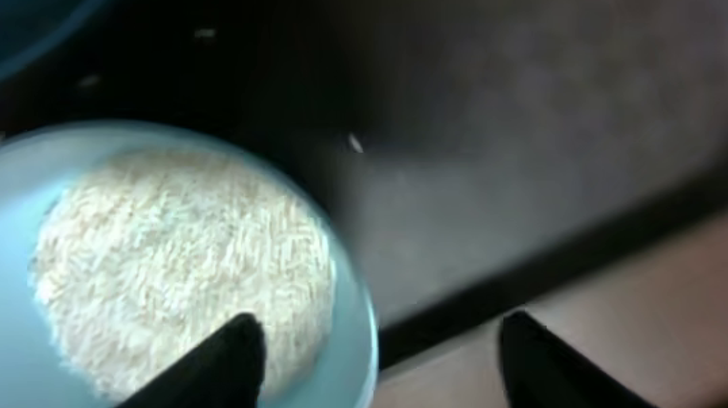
Straight-line range from the fingertips to the light-blue bowl @ <8, 384>: 12.1 cm.
